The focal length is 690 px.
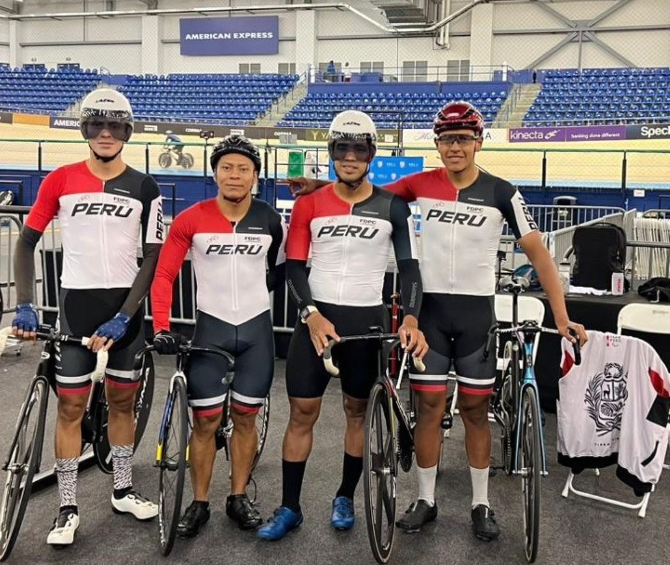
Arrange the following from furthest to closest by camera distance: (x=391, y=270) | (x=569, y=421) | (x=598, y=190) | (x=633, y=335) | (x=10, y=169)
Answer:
(x=10, y=169) > (x=598, y=190) > (x=391, y=270) > (x=633, y=335) > (x=569, y=421)

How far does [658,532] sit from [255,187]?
103 inches

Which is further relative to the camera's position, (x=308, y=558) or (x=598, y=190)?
(x=598, y=190)

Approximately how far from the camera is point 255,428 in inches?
120

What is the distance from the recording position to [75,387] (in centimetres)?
285

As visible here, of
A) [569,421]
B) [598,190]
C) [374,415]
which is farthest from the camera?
[598,190]

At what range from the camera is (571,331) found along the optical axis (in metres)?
2.83

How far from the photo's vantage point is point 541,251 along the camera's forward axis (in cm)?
292

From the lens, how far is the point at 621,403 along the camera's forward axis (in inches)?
133

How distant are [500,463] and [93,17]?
26681 mm

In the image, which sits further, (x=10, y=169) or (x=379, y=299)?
(x=10, y=169)

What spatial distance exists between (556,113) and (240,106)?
377 inches

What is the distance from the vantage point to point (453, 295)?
296 cm

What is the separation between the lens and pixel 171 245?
2.86 m

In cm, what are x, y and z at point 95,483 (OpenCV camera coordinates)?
(-121, 102, 348)

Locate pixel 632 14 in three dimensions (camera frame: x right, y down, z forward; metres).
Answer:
(8.94, -8.08, 20.64)

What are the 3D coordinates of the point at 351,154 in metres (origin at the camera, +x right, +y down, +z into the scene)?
(0.07, -0.52, 2.79)

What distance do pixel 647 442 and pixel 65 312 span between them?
2.73 metres

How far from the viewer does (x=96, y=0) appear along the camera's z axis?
26172mm

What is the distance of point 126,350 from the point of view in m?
2.97

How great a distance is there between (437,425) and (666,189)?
1192cm

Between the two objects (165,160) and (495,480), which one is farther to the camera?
(165,160)

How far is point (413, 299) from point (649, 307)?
1854 millimetres
